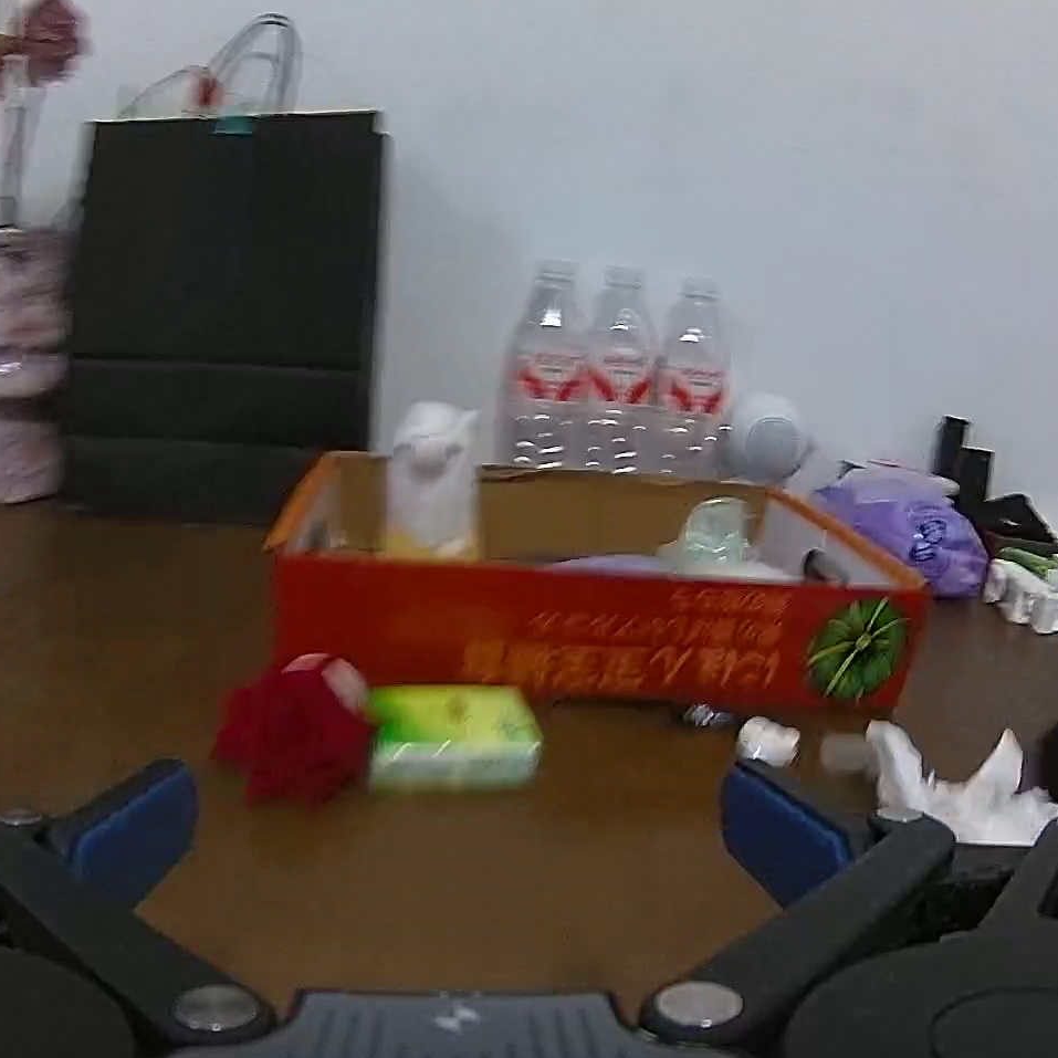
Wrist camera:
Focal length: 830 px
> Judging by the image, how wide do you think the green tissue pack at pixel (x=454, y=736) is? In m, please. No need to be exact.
0.06
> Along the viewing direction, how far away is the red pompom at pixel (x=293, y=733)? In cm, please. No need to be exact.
29
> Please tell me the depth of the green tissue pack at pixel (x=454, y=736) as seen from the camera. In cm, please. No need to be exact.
31
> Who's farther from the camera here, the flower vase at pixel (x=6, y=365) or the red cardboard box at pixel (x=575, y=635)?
flower vase
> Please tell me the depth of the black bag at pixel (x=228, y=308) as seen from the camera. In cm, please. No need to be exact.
58
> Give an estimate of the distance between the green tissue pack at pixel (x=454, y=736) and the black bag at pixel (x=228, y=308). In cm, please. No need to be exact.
41
